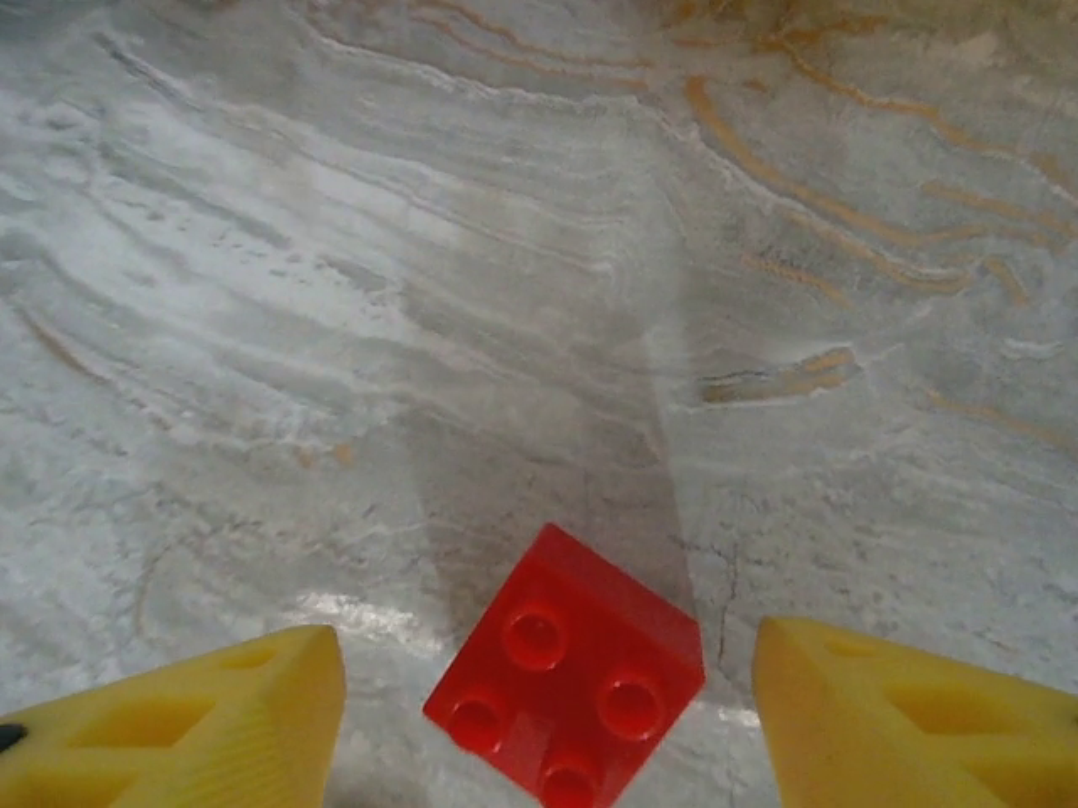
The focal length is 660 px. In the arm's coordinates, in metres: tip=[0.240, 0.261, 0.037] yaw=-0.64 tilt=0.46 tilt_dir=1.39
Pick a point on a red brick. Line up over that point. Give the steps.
Red brick: at (571, 672)
Going straight down, the gripper lands at: (548, 653)
Offset right in the picture ≈ 0.003 m
Offset up in the picture ≈ -0.003 m
Picture right, in the arm's axes = (cos(yaw), sin(yaw)) = (cos(-0.64), sin(-0.64)) = (0.802, -0.597)
Picture up, in the arm's axes = (-sin(yaw), cos(yaw)) = (0.597, 0.802)
Move = offset right · picture right + offset up · picture up = 0.003 · (0.802, -0.597) + (-0.003) · (0.597, 0.802) = (0.001, -0.004) m
Goal = tip + move = (0.240, 0.261) + (0.001, -0.004) = (0.241, 0.257) m
Length of the move = √(0.001² + (-0.004)²) = 0.004 m
Already lined up (within 0.02 m)? 0.004 < 0.02, so yes
